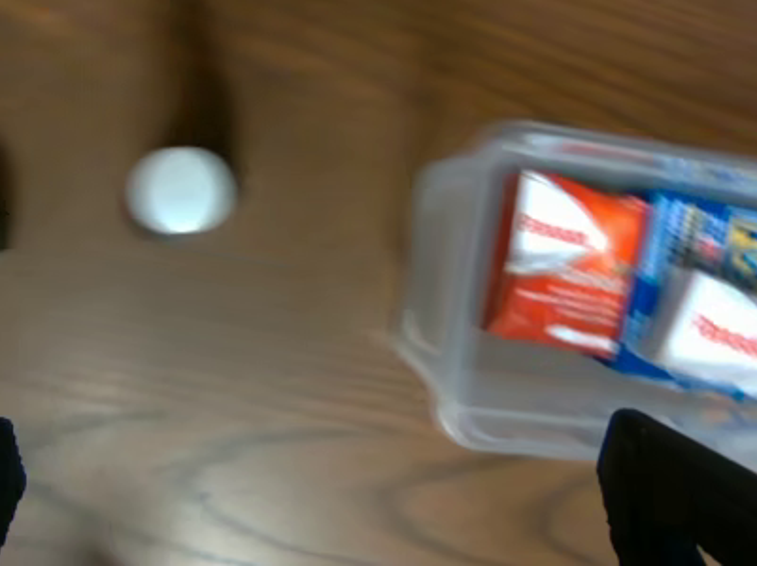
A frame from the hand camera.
The along-axis distance from the fingertips to the white cap @ (182, 191) works out to seventeen centimetres.
The white cap @ (182, 191) lies to the gripper's left.
